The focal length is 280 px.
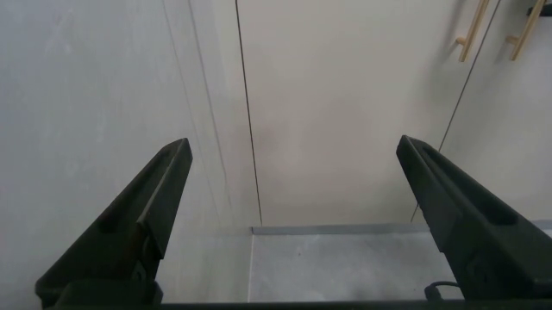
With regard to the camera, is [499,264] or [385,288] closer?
[499,264]

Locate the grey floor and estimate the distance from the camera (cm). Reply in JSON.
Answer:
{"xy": [336, 267], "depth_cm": 77.6}

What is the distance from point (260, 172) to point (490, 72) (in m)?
0.478

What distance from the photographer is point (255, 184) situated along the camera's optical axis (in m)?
0.667

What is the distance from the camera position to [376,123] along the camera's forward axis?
0.564 metres

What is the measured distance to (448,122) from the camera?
56.1 cm

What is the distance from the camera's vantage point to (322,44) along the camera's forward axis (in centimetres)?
45.4

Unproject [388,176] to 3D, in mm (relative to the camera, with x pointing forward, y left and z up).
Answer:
(667, -272, -45)

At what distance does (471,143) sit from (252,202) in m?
0.511

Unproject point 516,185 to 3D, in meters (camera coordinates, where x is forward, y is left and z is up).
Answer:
(0.674, -0.590, -0.068)

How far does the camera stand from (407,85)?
0.506 m

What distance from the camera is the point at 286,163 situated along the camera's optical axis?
63.0 cm

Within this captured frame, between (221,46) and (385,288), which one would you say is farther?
(385,288)

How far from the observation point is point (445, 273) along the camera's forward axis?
2.478ft

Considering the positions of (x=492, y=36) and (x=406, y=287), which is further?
(x=406, y=287)

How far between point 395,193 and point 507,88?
31.8 cm

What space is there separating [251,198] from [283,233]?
0.703ft

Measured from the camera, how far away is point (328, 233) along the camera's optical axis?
846 mm
